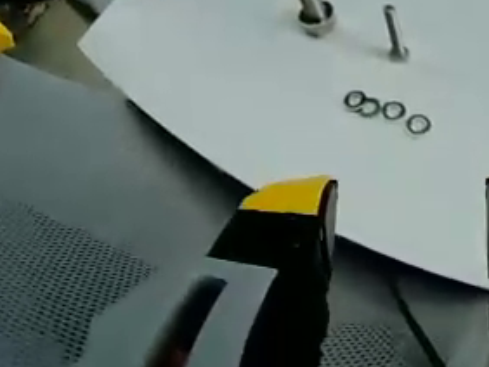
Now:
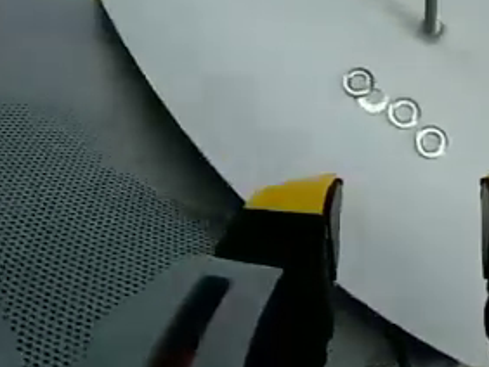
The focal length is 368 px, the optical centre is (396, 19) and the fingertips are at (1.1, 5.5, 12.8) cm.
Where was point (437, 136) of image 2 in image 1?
[421, 121]
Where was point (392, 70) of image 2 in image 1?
[378, 86]
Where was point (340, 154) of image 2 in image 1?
[351, 152]
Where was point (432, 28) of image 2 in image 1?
[400, 51]
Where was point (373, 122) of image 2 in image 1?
[370, 123]
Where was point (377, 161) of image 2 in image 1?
[377, 148]
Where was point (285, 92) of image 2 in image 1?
[299, 121]
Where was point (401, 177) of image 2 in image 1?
[398, 155]
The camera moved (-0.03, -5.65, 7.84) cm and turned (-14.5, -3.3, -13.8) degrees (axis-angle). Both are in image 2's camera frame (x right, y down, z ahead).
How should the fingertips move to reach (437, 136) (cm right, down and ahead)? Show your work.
Match in image 1: (421, 121)
Lens distortion: small
Corrected for the turn = (421, 121) rotated by (14.5, 3.3, 13.8) degrees = (428, 32)
Parallax in y = 32 - 136 = -104 px
Pixels from centre = 32 - 19 = 13 px
Depth = (focal length · move down - pixels from centre · move ahead) / parallax = (368 · (-5.65) - 13 · 7.84) / (-104) = (-2079.2 - 101.92) / (-104) = -2181.12 / (-104) = 21.0 cm
Right of the camera ≈ 2.4 cm
Down from the camera ≈ 7.0 cm
From the fingertips = (right, down, depth) - fingertips = (2.4, 7.0, 21.0) - (1.1, 5.5, 12.8) = (1.3, 1.5, 8.2) cm
Between the fingers? no
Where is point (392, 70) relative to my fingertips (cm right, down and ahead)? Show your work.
Match in image 1: (378, 86)
Lens distortion: small
Corrected for the turn = (378, 86) rotated by (14.5, 3.3, 13.8) degrees = (395, -11)
Parallax in y = -11 - 70 = -81 px
Pixels from centre = -11 - 19 = -30 px
Depth = (focal length · move down - pixels from centre · move ahead) / parallax = (368 · (-5.65) - (-30) · 7.84) / (-81) = (-2079.2 - (-235.2)) / (-81) = -1844 / (-81) = 22.8 cm
Right of the camera = (x - centre x) · depth / focal length = (392 - 396) · 22.8 / 368 = -0.2 cm
Down from the camera = (y - centre y) · depth / focal length = (70 - 19) · 22.8 / 368 = 3.2 cm
From the fingertips = (right, down, depth) - fingertips = (-0.2, 3.2, 22.8) - (1.1, 5.5, 12.8) = (-1.3, -2.3, 10.0) cm
Between the fingers? no
